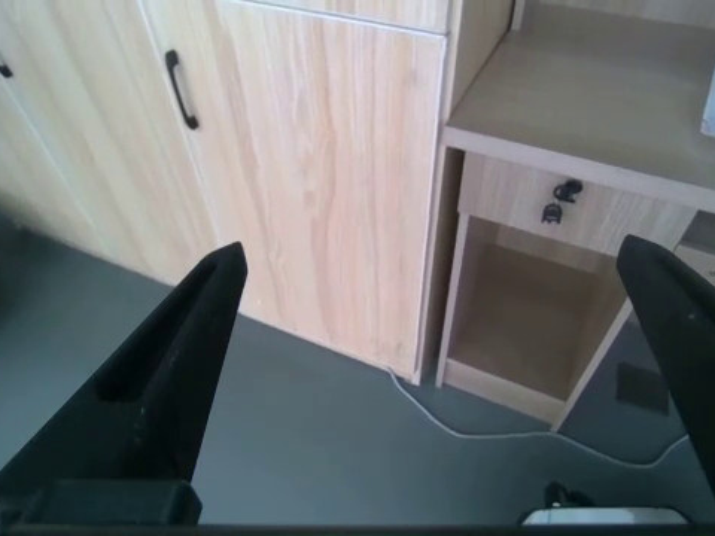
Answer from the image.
Estimate, in the real 3D scene, the distance from the light wood cabinet located at 325,164 to the spot at pixel 285,160. Give it in cm.

That's roughly 6.5 centimeters.

How far off is the spot at pixel 231,195 from whoever took this picture in cm?

80.8 centimeters, roughly.

What is the distance between the camera and the grey floor located at 280,402 in cm?

Maybe 99.8 centimeters.

What's the z-distance of the spot at pixel 23,428 from the camera in cm?

The spot at pixel 23,428 sits about 95.7 centimeters away.

Distance of the light wood cabinet located at 325,164 from the lens in cm?

It's 68.2 centimeters away.

Which is nearer in depth, the spot at pixel 496,301 or the spot at pixel 443,191?

The spot at pixel 443,191 is in front.

Distance of the spot at pixel 285,160 from camera < 120 centimeters?

yep

Compared with the spot at pixel 396,493, is the spot at pixel 97,250 closer to the camera?

nope

